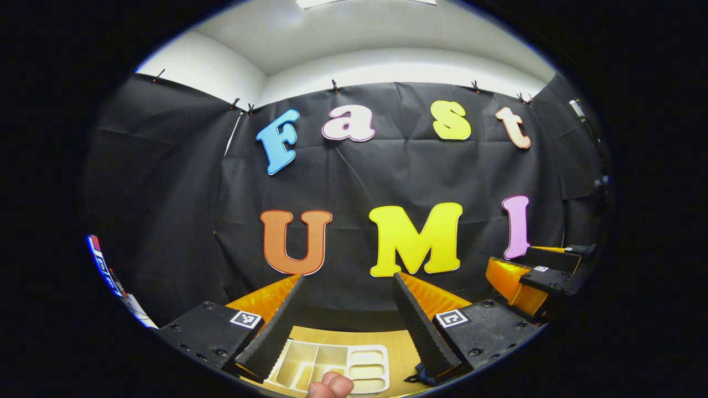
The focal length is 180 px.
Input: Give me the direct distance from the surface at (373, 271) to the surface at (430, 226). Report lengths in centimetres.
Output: around 26.2 centimetres
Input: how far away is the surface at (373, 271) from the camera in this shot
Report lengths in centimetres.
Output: around 56.2 centimetres
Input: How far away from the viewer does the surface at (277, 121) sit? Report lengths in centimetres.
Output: around 73.4 centimetres
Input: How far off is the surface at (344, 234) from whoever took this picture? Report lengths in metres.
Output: around 0.600 metres
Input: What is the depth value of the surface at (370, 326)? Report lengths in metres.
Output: around 0.544 metres
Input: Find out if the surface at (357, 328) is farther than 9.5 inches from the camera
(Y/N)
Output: Y
